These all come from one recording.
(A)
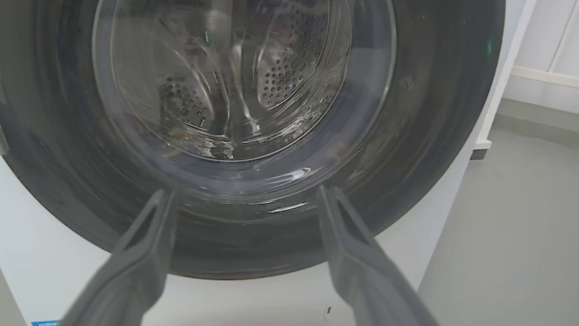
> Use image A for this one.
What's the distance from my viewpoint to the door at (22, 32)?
0.28 metres
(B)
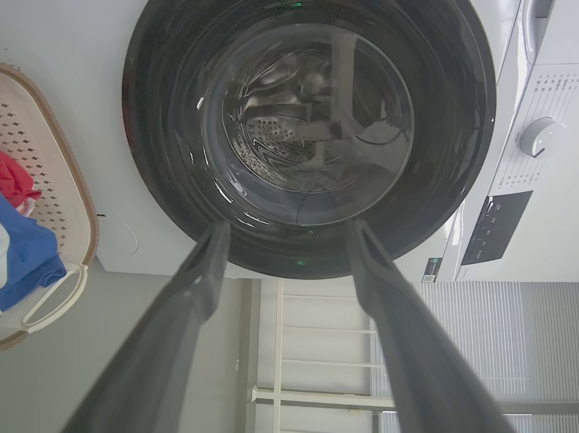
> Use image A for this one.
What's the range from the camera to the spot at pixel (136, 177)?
0.38 metres
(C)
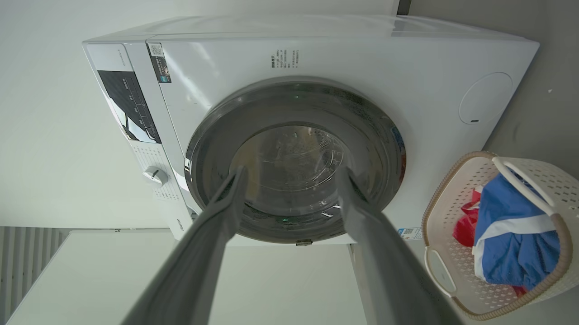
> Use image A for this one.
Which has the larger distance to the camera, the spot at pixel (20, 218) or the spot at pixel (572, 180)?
the spot at pixel (572, 180)
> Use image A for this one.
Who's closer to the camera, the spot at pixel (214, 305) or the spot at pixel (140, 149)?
the spot at pixel (140, 149)
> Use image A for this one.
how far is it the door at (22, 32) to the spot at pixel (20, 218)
0.21 metres
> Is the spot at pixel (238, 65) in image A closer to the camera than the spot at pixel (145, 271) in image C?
yes
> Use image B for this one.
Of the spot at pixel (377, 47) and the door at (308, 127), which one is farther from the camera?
the door at (308, 127)
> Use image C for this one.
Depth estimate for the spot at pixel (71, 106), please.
1.07 metres
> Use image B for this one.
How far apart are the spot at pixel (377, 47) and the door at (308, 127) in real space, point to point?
0.15 metres
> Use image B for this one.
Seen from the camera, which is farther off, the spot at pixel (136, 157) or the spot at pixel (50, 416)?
the spot at pixel (50, 416)
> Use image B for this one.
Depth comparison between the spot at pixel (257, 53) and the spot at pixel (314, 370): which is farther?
the spot at pixel (314, 370)
